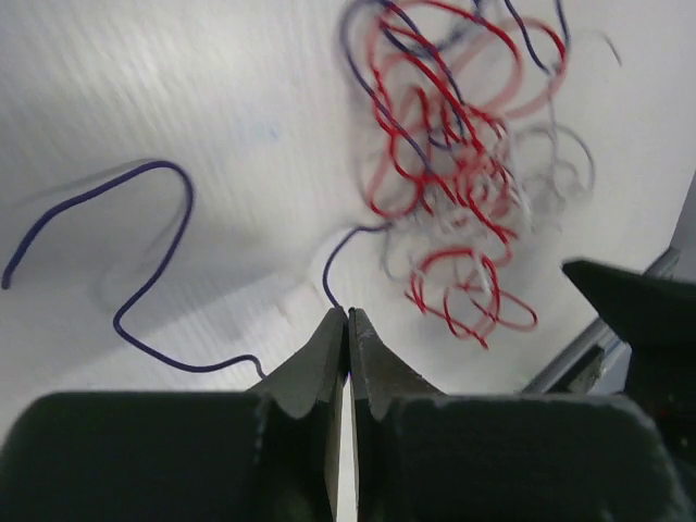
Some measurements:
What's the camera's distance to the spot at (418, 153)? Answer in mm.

Roughly 186 millimeters.

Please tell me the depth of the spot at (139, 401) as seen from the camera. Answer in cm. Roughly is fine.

3 centimeters, roughly.

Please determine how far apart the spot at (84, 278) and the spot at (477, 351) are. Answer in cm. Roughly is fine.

Just about 26 centimeters.

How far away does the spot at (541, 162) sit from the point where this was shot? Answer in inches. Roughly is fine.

The depth is 10 inches.

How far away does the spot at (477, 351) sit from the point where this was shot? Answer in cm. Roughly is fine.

Maybe 30 centimeters.

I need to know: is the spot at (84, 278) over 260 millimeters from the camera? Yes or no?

no

